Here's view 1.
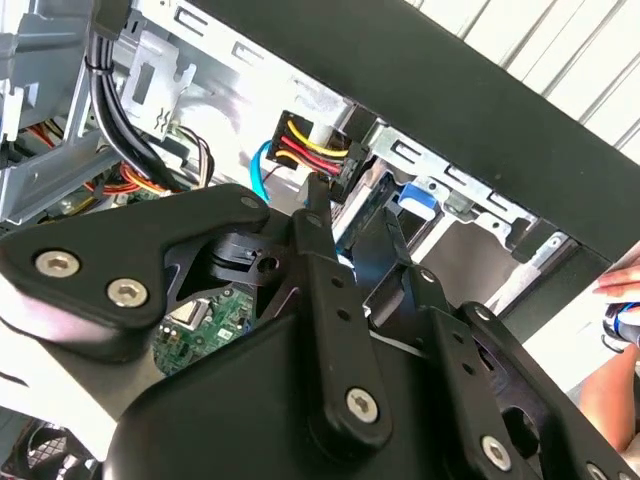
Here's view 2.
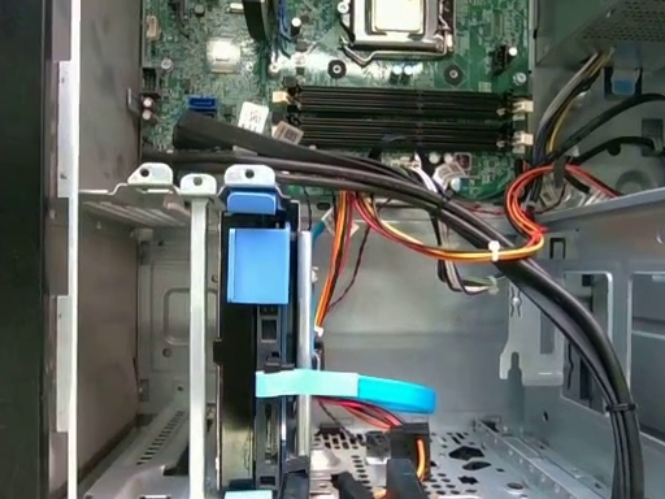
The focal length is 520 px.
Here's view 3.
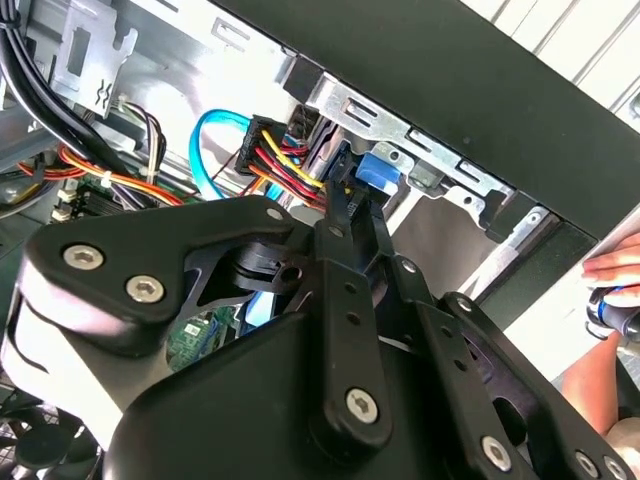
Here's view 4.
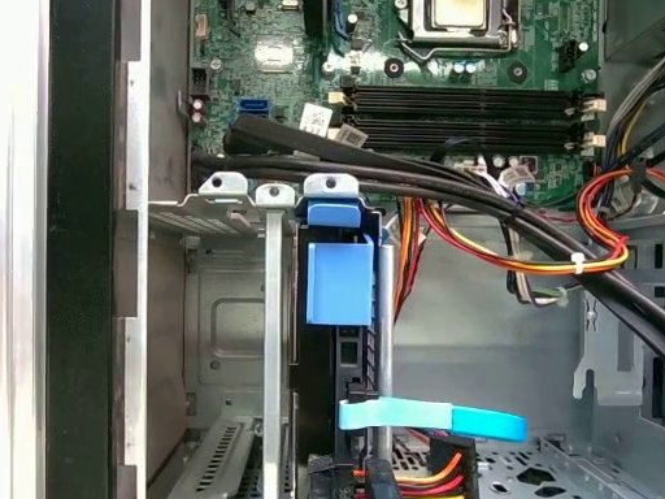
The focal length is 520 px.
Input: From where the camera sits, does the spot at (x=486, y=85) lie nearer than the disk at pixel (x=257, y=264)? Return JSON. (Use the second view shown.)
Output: {"result": false}
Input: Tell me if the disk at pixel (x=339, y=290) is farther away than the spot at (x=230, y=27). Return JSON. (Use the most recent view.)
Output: {"result": false}
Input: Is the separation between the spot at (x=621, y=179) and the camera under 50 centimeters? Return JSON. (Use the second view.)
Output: {"result": true}
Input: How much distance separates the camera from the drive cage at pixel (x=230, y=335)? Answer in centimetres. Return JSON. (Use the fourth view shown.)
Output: {"result_cm": 31.4}
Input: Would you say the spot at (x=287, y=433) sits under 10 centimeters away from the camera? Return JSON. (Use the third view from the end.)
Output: {"result": false}
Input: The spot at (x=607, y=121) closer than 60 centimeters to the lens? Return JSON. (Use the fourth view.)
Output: {"result": true}
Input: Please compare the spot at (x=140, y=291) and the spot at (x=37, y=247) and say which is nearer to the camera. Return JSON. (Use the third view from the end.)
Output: {"result": "spot at (x=37, y=247)"}
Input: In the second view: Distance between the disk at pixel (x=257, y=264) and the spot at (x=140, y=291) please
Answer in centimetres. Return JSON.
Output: {"result_cm": 17.4}
